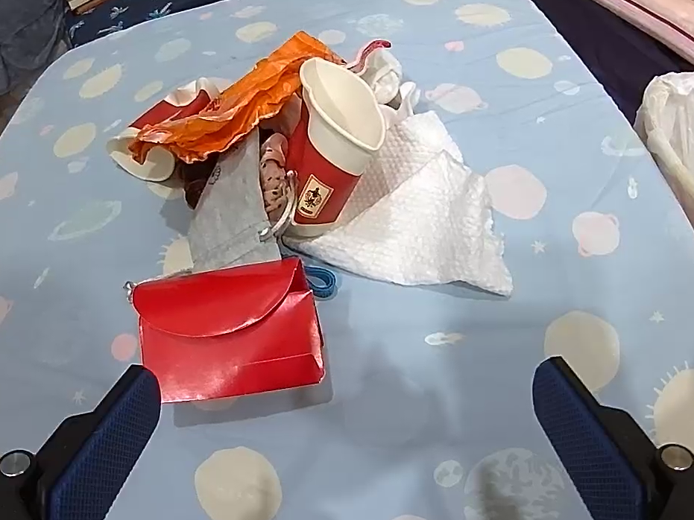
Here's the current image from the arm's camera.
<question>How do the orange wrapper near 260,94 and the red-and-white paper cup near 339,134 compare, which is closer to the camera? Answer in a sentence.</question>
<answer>Of the orange wrapper near 260,94 and the red-and-white paper cup near 339,134, the shallower in depth is the red-and-white paper cup.</answer>
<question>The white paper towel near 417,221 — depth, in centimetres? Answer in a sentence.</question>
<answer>Seen from the camera, the white paper towel near 417,221 lies at a depth of 26.9 centimetres.</answer>
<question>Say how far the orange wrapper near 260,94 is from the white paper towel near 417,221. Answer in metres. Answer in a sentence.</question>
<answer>The 3D distance between the orange wrapper near 260,94 and the white paper towel near 417,221 comes to 0.119 metres.</answer>
